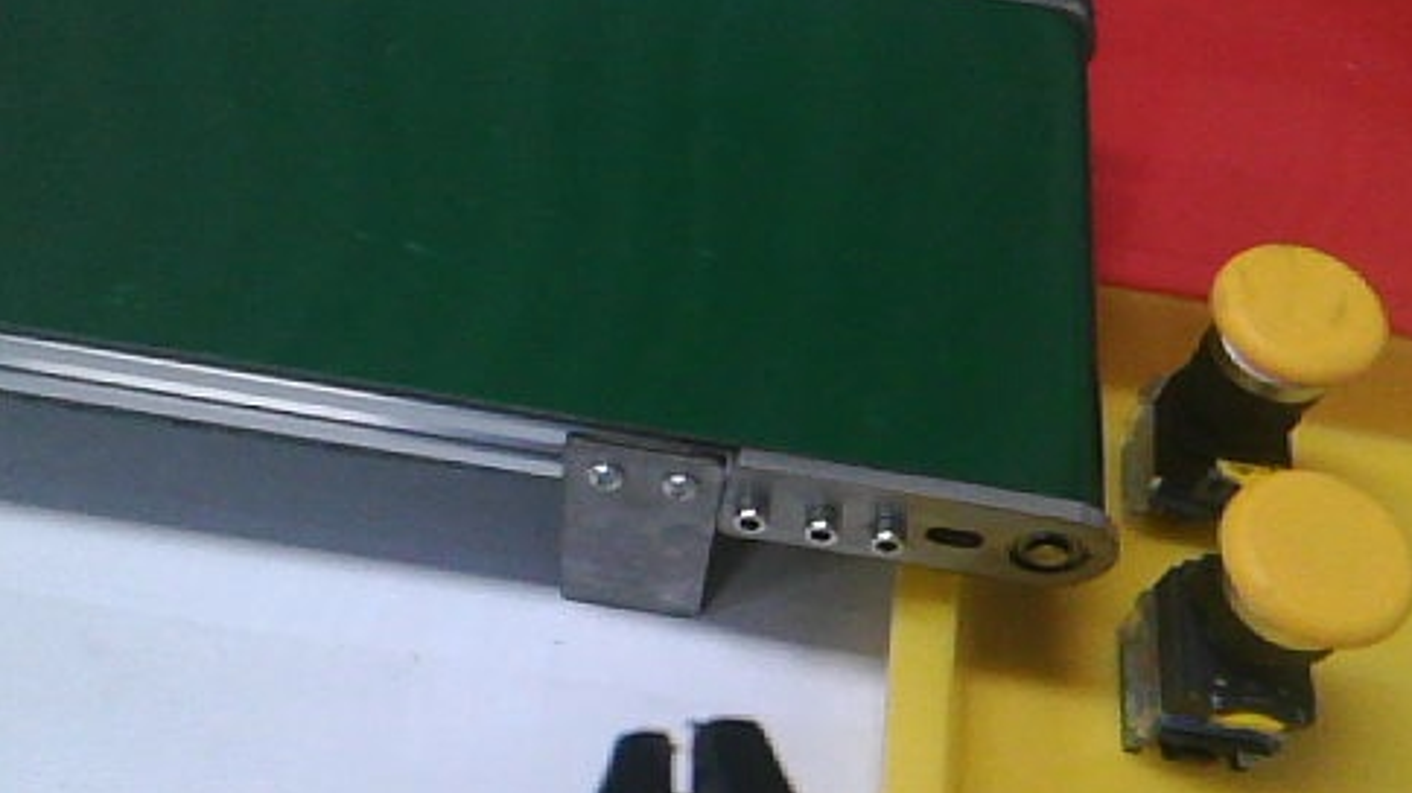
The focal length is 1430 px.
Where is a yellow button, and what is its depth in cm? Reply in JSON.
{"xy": [1293, 307], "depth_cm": 31.3}
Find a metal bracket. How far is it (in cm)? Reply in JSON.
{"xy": [640, 502], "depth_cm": 29.9}
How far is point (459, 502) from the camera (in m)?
0.35
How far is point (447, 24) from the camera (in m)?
0.34
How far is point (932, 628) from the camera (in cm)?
31.7
